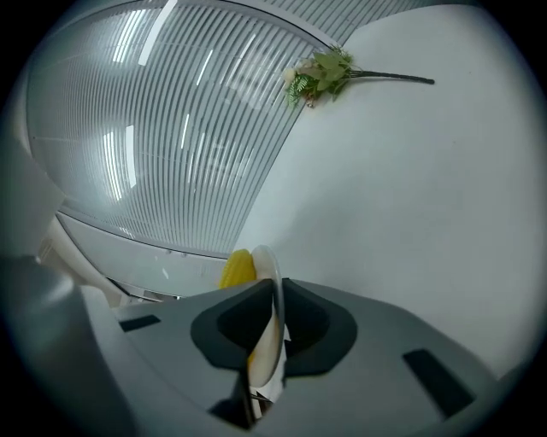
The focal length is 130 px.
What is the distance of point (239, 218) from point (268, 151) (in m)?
0.328

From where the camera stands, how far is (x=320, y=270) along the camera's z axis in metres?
0.163

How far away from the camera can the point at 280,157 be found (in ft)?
1.224

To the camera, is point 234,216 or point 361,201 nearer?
point 361,201

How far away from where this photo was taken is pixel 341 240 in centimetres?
14.6

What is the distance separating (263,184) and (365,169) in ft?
1.183

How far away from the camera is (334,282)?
0.455 ft

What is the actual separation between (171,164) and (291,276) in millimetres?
515

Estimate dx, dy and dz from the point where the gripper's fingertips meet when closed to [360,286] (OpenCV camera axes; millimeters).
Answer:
(95, 19, 4)

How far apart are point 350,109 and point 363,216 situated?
0.590 feet

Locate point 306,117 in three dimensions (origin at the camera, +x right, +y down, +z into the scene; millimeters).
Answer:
(80, -256, 279)

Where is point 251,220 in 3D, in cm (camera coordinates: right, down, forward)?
(-9.1, 1.5, 49.6)

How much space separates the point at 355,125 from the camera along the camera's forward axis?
150 mm

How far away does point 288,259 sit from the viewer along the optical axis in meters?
0.232

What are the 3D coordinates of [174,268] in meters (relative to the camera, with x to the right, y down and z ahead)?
(-0.751, 0.387, 0.787)

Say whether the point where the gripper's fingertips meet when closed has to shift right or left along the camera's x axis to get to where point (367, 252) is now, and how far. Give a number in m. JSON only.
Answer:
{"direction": "right", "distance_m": 0.102}

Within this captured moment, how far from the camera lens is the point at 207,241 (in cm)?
66.0

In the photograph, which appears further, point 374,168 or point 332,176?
point 332,176

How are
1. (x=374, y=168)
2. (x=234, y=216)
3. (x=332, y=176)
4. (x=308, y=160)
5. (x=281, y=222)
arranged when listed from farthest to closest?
1. (x=234, y=216)
2. (x=281, y=222)
3. (x=308, y=160)
4. (x=332, y=176)
5. (x=374, y=168)

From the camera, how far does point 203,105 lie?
0.915 ft

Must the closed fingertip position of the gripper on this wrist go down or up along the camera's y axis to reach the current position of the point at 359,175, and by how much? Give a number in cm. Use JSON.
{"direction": "up", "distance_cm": 10.4}

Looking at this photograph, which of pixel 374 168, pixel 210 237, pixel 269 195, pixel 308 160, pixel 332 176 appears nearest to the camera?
pixel 374 168

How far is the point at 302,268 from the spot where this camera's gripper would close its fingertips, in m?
0.106

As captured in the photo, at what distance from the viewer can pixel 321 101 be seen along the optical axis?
0.750 ft

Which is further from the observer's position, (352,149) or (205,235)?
(205,235)

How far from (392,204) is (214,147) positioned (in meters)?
0.467

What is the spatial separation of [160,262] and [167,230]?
40.1 cm
